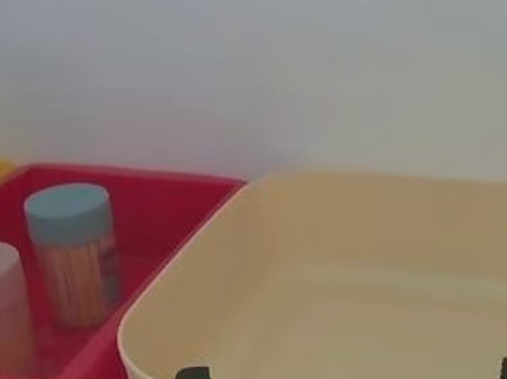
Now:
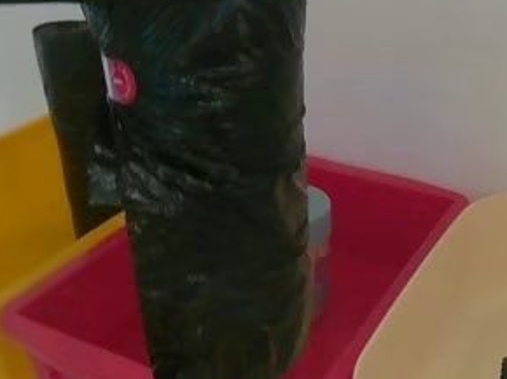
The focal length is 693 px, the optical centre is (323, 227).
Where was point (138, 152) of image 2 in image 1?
moved
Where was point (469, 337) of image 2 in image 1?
[261, 311]
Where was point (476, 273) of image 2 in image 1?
[263, 251]
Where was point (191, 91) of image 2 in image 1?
moved
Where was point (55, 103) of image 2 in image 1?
out of view
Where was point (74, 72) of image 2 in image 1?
out of view
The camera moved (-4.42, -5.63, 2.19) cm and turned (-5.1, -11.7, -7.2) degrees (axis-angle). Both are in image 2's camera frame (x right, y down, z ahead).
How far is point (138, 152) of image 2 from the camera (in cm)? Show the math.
In image 1: it moved, so can't triangulate
Depth: about 15.3 cm
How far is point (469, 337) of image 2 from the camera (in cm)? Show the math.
In image 1: (261, 311)
Lens distortion: small
With the camera's turn undone = (261, 311) rotated by (5.1, 11.7, 7.2) degrees = (397, 249)
Parallax in y = 249 - 337 = -88 px
Pixels from centre = 249 - 227 = 22 px
Depth = (focal length * move down - pixels from centre * move ahead) / parallax = (693 * (-5.63) - 22 * 2.19) / (-88) = (-3901.59 - 48.18) / (-88) = -3949.77 / (-88) = 44.9 cm
